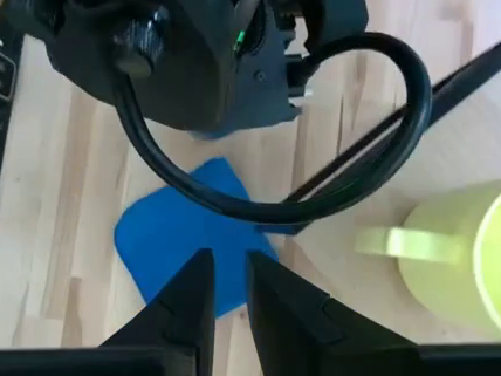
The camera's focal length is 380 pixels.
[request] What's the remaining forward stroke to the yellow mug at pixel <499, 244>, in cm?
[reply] About 11.2 centimeters, forward only.
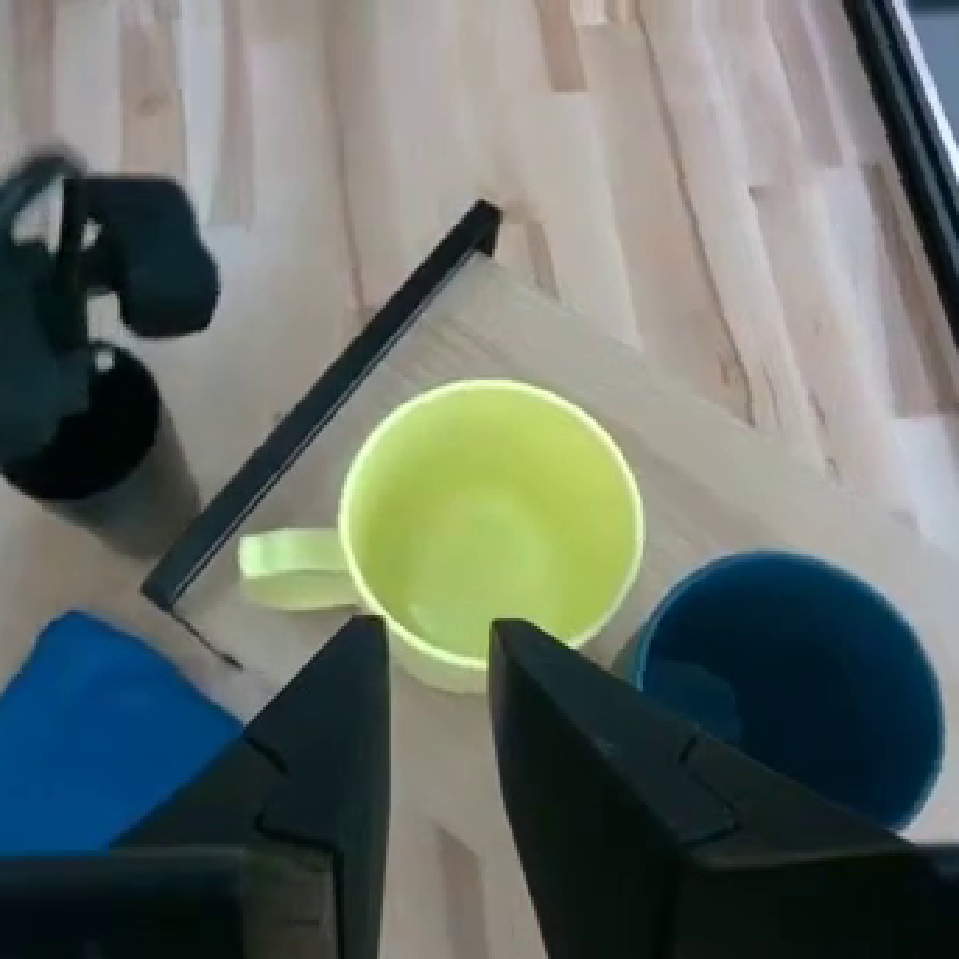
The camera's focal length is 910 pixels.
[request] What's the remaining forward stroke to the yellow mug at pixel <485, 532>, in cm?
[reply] About 21.3 centimeters, forward only.
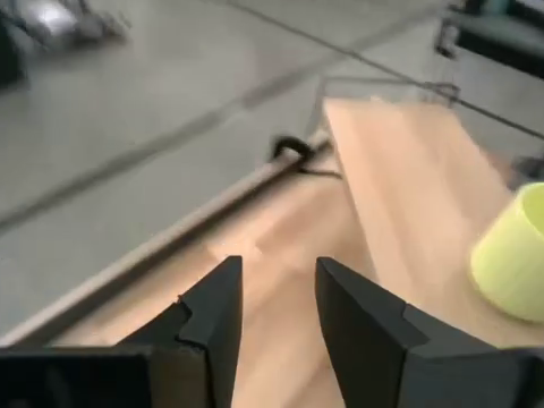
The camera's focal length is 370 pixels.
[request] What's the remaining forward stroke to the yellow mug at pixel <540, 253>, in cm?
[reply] About 14.1 centimeters, forward only.
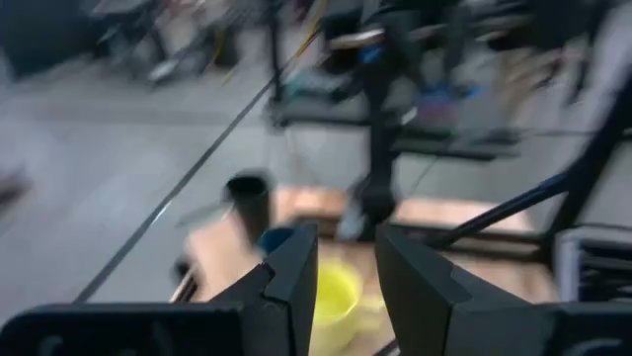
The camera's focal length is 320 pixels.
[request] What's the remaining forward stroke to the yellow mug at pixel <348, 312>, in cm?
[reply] About 20.1 centimeters, forward only.
